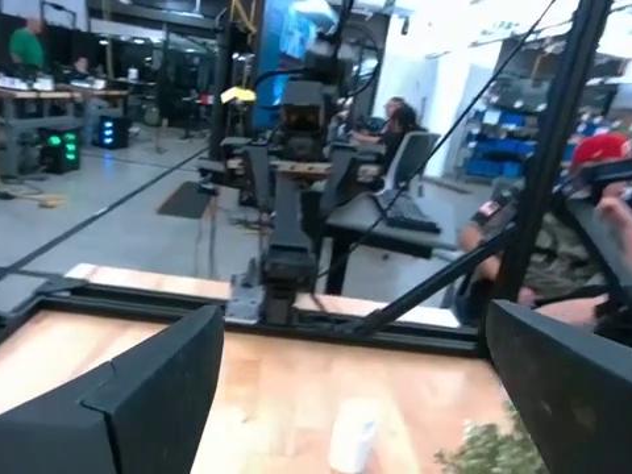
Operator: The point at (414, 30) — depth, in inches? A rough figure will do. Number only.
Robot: 177
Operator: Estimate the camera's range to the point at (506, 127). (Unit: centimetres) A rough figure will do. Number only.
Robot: 447
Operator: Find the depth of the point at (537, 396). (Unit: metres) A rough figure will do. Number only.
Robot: 0.09
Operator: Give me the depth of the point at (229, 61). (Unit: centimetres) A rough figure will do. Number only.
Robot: 122
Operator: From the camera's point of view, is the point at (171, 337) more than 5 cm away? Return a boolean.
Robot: true
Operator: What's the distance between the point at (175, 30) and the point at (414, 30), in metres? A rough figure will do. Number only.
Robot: 2.62
